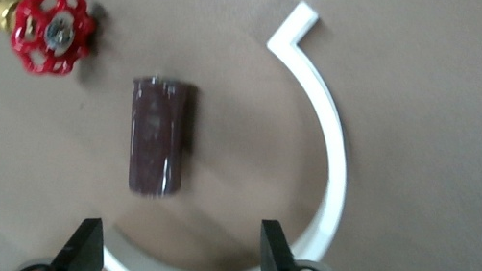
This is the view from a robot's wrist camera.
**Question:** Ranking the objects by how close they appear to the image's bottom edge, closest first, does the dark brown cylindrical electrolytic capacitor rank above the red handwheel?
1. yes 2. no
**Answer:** 1.

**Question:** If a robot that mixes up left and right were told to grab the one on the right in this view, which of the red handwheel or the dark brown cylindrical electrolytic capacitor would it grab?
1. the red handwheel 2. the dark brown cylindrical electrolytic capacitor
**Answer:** 1.

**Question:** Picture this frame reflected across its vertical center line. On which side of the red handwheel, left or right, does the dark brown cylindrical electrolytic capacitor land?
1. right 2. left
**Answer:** 2.

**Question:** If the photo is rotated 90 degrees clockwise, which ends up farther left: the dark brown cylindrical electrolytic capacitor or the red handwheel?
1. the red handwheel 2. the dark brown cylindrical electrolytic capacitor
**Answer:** 2.

